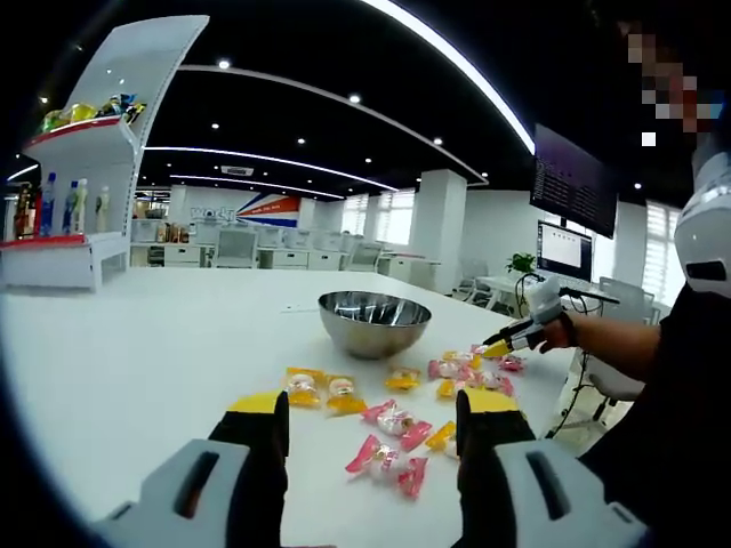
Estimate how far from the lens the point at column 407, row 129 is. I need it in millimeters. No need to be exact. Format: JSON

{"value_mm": 2998}

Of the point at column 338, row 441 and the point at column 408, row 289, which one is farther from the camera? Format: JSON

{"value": "point at column 408, row 289"}

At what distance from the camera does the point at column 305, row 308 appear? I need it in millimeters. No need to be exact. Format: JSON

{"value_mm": 624}

